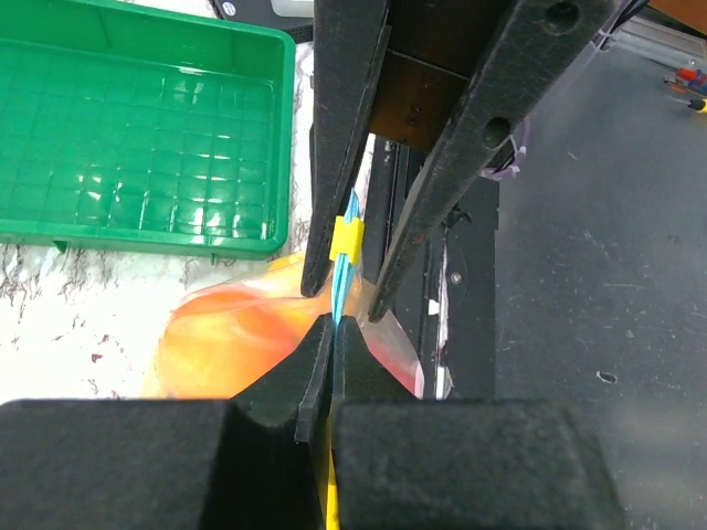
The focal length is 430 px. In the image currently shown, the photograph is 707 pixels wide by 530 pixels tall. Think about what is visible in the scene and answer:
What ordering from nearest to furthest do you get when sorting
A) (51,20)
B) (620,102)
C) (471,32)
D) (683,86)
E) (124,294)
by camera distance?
(471,32) < (124,294) < (51,20) < (620,102) < (683,86)

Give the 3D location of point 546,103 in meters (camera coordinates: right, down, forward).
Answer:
(0.259, -0.229, 0.588)

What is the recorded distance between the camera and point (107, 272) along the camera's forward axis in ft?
1.252

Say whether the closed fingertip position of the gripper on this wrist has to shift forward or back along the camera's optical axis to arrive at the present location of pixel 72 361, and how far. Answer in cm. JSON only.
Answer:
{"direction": "forward", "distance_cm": 20.2}

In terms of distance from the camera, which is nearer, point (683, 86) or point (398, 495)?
point (398, 495)

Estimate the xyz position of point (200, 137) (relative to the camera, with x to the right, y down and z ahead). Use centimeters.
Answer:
(-16.2, -13.7, 44.5)

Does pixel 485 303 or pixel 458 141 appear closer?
pixel 458 141

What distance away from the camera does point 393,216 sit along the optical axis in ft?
1.549

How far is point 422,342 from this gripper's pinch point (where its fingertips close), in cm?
29.5

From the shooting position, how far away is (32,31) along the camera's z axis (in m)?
0.422

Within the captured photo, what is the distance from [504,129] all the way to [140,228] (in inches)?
14.45

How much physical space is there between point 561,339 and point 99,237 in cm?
45.5

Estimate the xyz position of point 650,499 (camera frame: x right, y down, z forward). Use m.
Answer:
(0.296, 0.232, 0.433)

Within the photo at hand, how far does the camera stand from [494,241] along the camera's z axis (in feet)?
1.608

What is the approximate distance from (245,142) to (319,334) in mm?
383

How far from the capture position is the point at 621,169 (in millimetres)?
581

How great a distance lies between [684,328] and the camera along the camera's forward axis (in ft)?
1.693

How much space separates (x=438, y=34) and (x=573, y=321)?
0.437 m

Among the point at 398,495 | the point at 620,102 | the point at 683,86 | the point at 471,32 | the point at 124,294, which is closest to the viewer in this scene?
the point at 398,495

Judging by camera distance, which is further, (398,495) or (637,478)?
(637,478)

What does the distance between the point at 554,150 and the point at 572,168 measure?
33mm

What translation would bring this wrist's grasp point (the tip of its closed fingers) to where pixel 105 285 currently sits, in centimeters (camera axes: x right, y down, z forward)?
(-21.5, -0.6, 22.9)

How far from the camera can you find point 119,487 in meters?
0.029

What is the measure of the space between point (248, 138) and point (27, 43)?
0.235 metres

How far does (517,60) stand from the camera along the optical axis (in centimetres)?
11.0

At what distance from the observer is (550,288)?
0.488 metres

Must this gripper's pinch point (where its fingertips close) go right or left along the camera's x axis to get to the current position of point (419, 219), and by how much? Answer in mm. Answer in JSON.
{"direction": "right", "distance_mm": 27}
